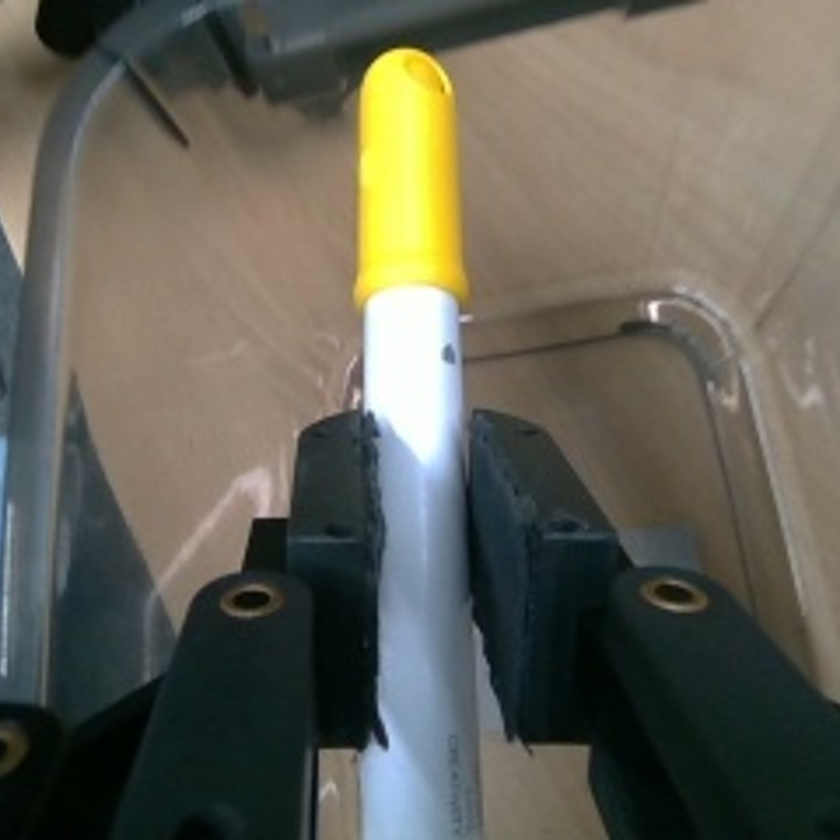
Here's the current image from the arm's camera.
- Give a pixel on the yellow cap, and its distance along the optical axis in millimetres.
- x=411, y=173, 102mm
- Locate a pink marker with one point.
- I can't answer that: there isn't a pink marker in the photo.
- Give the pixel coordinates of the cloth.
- I'd need a view that shows the cloth, and this one doesn't.
